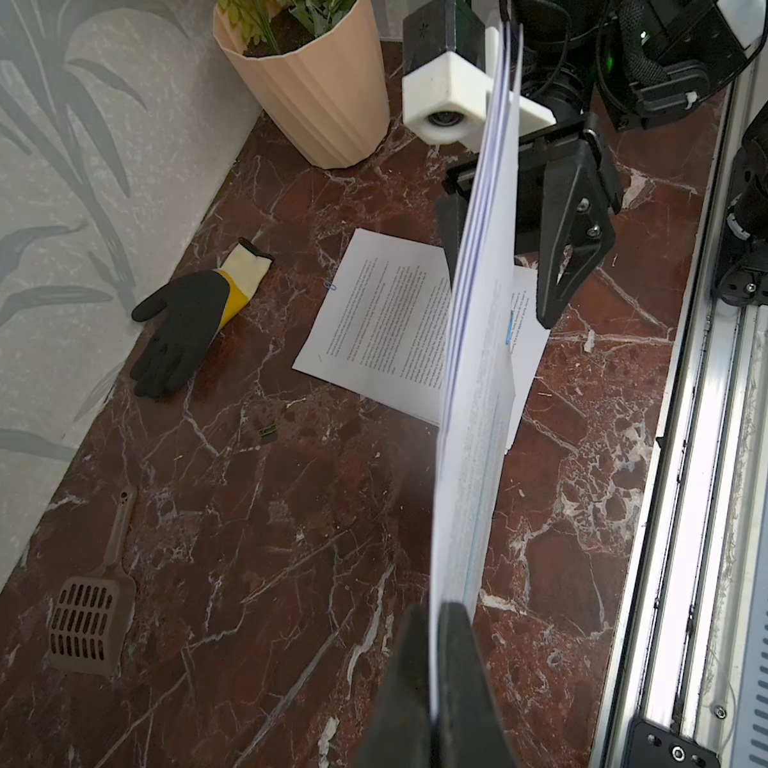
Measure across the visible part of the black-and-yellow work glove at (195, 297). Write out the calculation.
True size ≈ 23.8 cm
Edge pixels: (134, 379), (241, 238)
Apparent size = sqrt((241 - 134)^2 + (379 - 238)^2) = 177 px
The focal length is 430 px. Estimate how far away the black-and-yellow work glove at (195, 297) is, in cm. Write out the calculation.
Depth = focal length * true size / apparent size = 430 * 23.8 / 177 = 57.8 cm
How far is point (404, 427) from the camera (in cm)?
51.6
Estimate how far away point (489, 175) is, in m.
0.097
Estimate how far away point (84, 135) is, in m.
0.539
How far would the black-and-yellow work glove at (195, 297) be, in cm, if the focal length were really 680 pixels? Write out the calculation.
Depth = focal length * true size / apparent size = 680 * 23.8 / 177 = 91.4 cm
